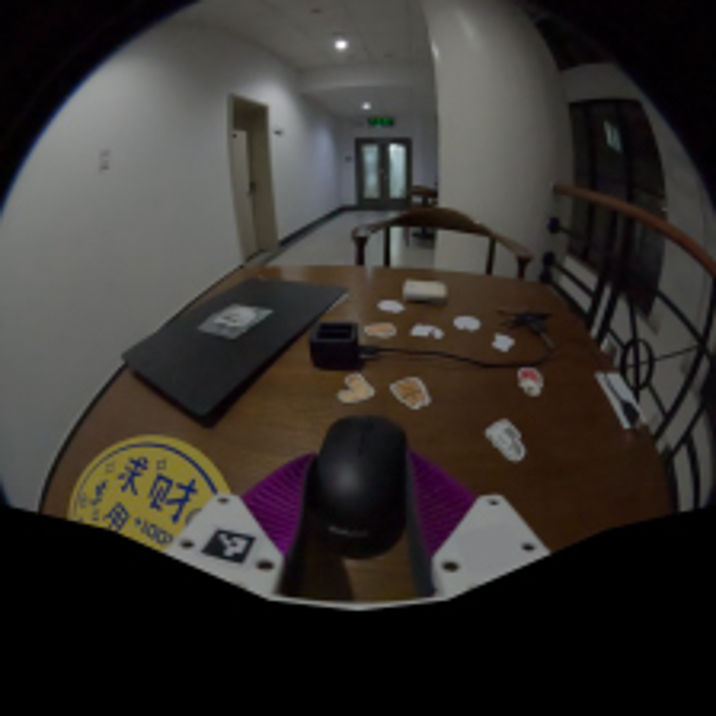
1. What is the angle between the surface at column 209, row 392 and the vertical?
87°
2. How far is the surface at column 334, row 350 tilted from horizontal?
81°
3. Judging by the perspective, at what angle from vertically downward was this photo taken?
53°
